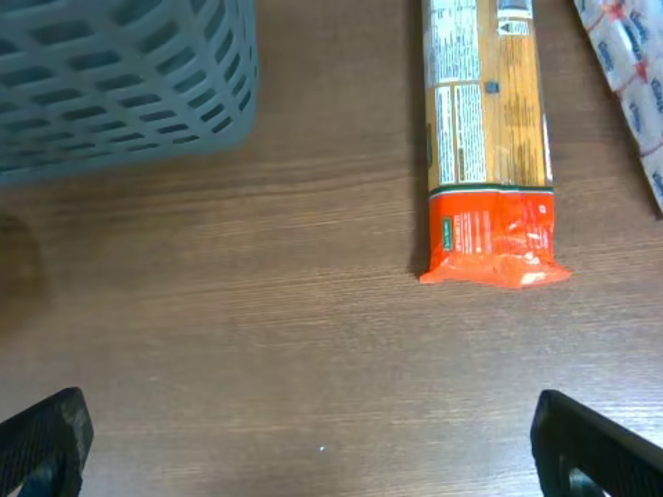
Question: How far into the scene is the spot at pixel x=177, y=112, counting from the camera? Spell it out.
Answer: Eleven inches

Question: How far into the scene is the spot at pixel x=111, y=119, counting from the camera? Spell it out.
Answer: Ten inches

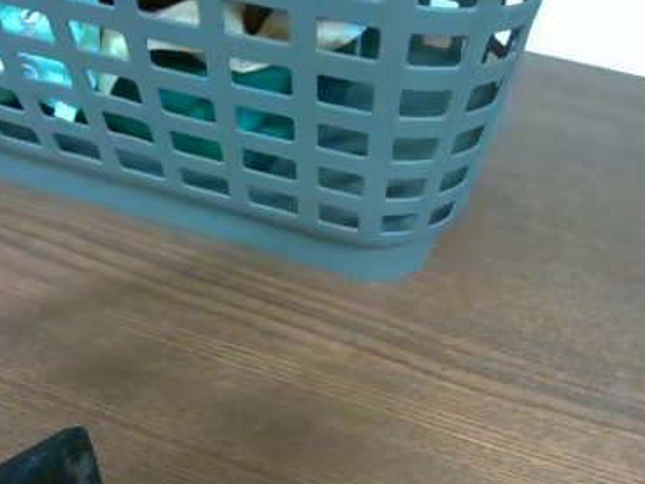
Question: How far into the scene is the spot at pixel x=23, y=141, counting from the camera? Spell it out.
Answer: Thirteen inches

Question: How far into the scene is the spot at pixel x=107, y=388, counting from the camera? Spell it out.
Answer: Eleven inches

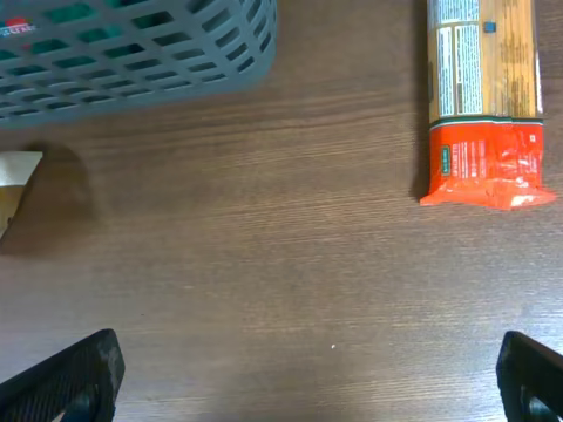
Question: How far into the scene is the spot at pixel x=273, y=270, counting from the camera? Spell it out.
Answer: Fourteen inches

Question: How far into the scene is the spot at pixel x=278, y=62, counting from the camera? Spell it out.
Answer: Fourteen inches

